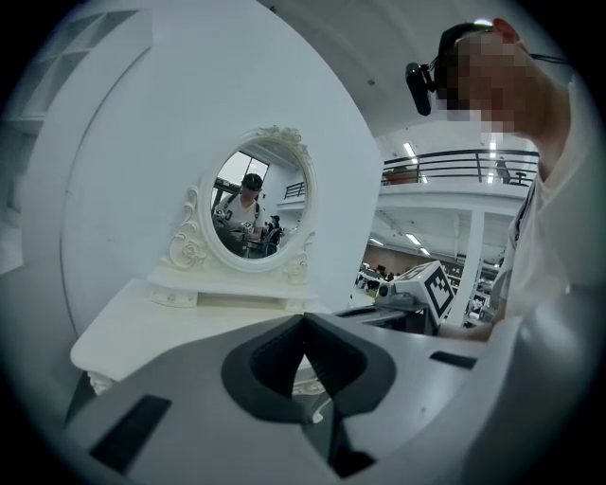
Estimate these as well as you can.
**Question:** Estimate depth: pixel column 304, row 283. [meters] Answer in JSON.
**Answer:** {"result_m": 0.790}

**Question:** Distance to pixel column 387, row 263 exceeds distance to pixel column 175, row 186 by how much (meters)? Answer in JSON.
**Answer:** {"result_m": 4.887}

**Question:** Determine whether pixel column 369, row 216 or pixel column 207, row 256 is closer to the camera. Answer in JSON.
**Answer:** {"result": "pixel column 207, row 256"}

**Question:** Give me the depth of pixel column 325, row 254. [meters] Answer in JSON.
**Answer:** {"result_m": 0.861}

**Question:** What distance is pixel column 225, row 305 from the camera at (meters)? Answer in JSON.
**Answer:** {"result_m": 0.518}

